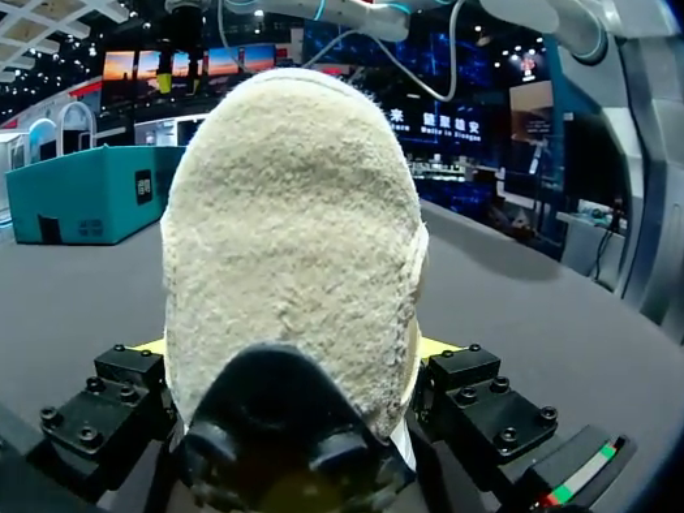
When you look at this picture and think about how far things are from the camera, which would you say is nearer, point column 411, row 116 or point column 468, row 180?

Point column 411, row 116 is closer.

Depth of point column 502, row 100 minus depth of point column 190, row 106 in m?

Looks like -0.89 m.

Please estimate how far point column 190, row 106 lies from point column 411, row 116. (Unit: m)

Approximately 4.12 m.

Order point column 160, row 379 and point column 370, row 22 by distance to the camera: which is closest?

I'd say point column 160, row 379.

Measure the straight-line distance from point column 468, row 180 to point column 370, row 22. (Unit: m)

I'd say 2.47 m.

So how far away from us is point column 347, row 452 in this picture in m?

Somewhere near 0.04 m.

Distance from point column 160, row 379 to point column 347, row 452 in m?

The distance is about 0.06 m.

